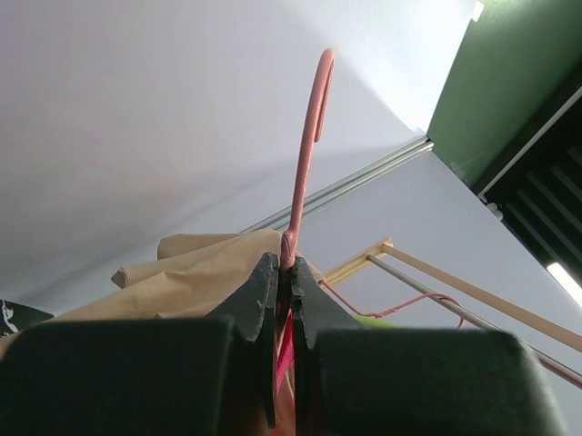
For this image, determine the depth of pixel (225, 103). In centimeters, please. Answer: Looks like 48.5 centimeters.
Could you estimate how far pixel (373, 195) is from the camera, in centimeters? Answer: 88.3 centimeters, roughly.
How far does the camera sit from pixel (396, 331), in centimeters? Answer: 3.4 centimeters from the camera.
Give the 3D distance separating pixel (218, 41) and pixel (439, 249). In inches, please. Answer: It comes to 25.0 inches.
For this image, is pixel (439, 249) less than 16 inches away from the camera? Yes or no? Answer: no
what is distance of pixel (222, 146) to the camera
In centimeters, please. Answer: Roughly 55.4 centimeters from the viewpoint.
